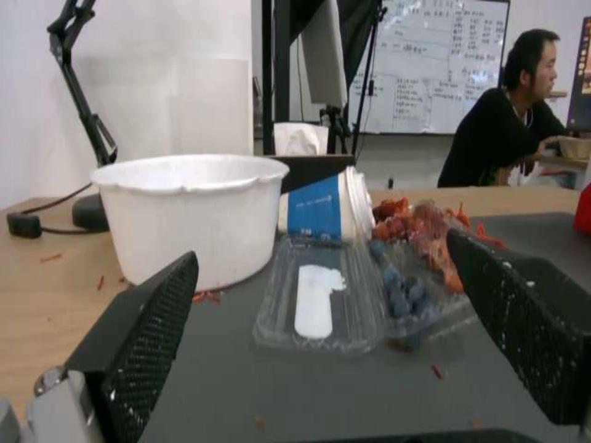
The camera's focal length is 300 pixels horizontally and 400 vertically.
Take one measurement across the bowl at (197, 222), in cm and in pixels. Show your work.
Actual size ~ 18.2 cm
Opposite edges: (108, 222), (276, 222)
Size in the image = 276 - 108 = 168 px
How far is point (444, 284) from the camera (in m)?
0.327
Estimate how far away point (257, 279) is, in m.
0.347
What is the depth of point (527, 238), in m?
0.477
